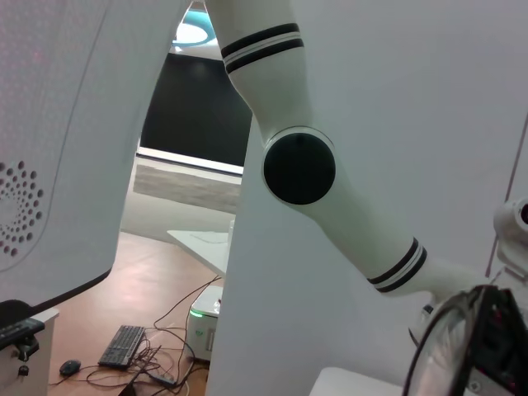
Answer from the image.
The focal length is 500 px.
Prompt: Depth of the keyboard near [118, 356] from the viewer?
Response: 151 centimeters from the camera.

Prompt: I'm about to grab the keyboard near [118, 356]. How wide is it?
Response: Something like 8 centimeters.

